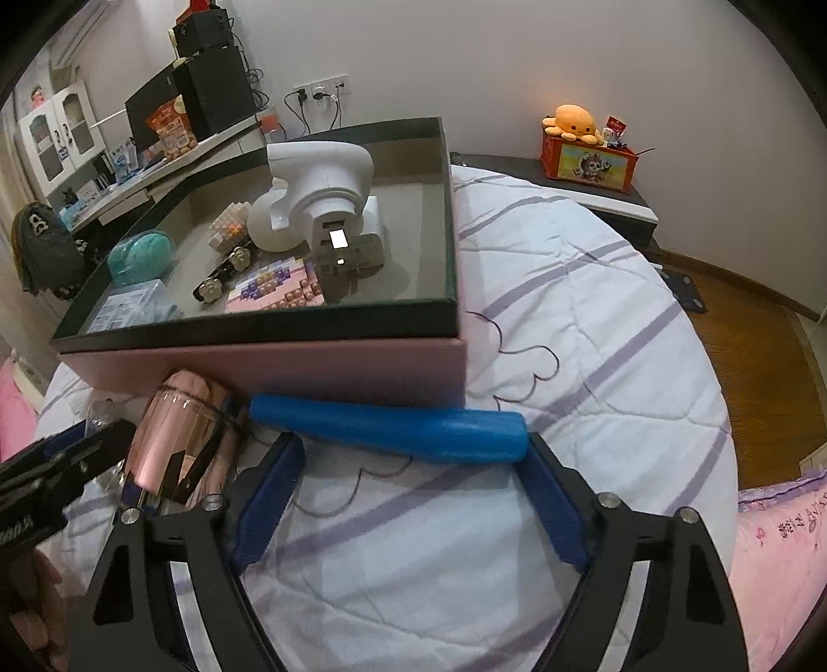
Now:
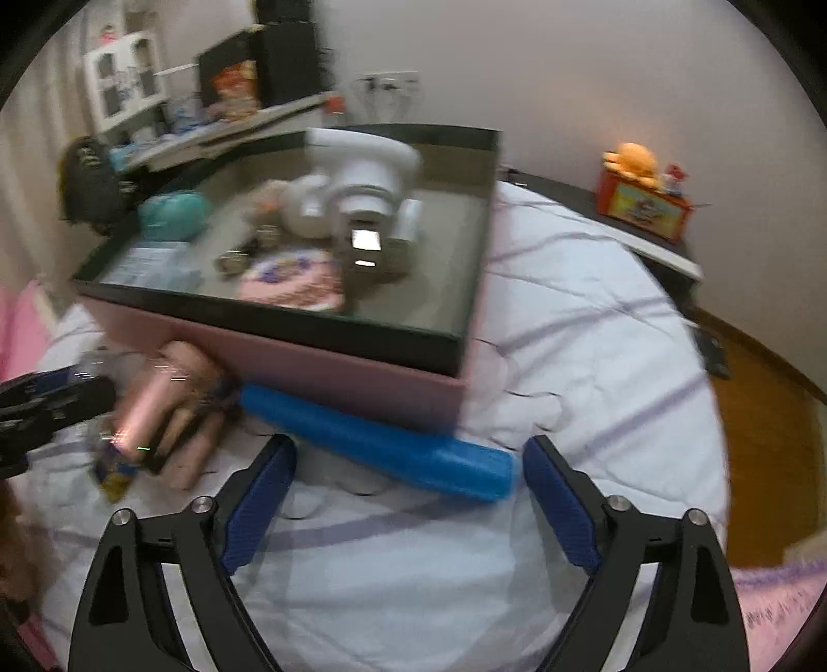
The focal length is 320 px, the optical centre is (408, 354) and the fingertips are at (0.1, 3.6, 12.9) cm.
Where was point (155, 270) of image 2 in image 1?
[135, 312]
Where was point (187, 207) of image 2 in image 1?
[154, 246]
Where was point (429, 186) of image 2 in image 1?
[381, 182]
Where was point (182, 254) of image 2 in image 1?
[158, 292]
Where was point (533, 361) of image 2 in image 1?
[517, 320]
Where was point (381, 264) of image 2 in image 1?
[356, 261]
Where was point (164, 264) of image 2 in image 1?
[142, 305]
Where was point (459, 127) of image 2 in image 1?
[401, 121]
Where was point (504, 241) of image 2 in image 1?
[465, 218]
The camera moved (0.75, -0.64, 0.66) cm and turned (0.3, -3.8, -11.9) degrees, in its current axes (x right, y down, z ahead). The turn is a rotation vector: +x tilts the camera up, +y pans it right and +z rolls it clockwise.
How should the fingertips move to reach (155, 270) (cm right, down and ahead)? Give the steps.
In image 1: (135, 312)
Lens distortion: large, but it mostly cancels out here
Corrected for the turn = (135, 312) rotated by (-0.3, 3.8, 11.9) degrees = (183, 265)
Shift in x = 183 - 155 = 28 px
Pixels from centre = 183 - 408 = -225 px
Depth = (focal length * move right - pixels from centre * move ahead) / shift = (320 * 0.75 - (-225) * 0.66) / 28 = (240 - (-148.5)) / 28 = 388.5 / 28 = 13.9 cm
Right of the camera ~ -14.9 cm
Down from the camera ~ -5.0 cm
Offset = (right, down, depth) - fingertips = (-14.9, -5.0, 13.9) - (0.1, 3.6, 12.9) = (-15.0, -8.6, 1.0) cm
If I closed now, would that point be between the fingertips? no
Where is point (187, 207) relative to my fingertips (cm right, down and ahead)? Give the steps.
In image 1: (154, 246)
Lens distortion: too large to triangulate
Estimated depth ~ 20.4 cm
Right of the camera ~ -18.9 cm
Down from the camera ~ -12.7 cm
Offset = (right, down, depth) - fingertips = (-18.9, -12.7, 20.4) - (0.1, 3.6, 12.9) = (-19.0, -16.3, 7.5) cm
If I closed now, would that point be between the fingertips? no
